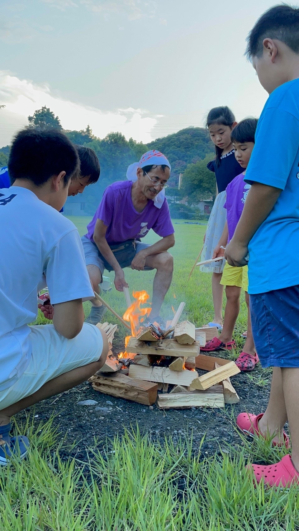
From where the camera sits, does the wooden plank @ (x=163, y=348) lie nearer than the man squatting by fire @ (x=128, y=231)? Yes.
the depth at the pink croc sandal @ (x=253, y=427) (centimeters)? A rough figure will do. 190
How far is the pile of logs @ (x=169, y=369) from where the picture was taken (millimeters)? 2296
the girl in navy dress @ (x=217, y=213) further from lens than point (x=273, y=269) Yes.
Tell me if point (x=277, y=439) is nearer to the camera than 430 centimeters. Yes.
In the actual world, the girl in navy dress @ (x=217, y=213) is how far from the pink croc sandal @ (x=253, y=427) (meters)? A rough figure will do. 1.72
